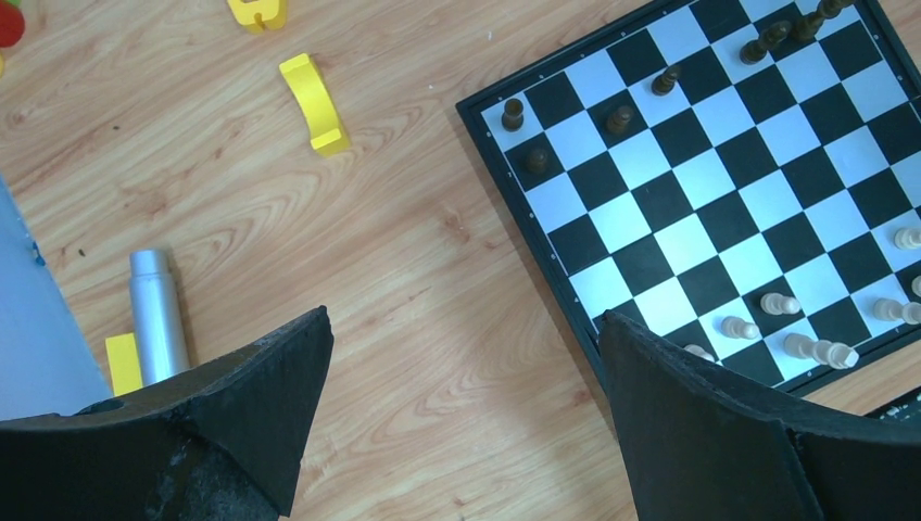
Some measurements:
Prompt: Left of the end effector or right of it, where's the silver cylinder? Tell me briefly.
Response: My answer: left.

Prompt: How far should you strafe to line up with the yellow block at (299,70)? Tell me briefly.
Response: Around 13.4 cm to the left.

Prompt: how far from the board at (746,200) are the gripper tips right now
Tell me briefly.
Response: 29.7 cm in a straight line.

Prompt: Would the silver cylinder remain out ahead of the end effector after it moves 5 cm forward?
Response: Yep.

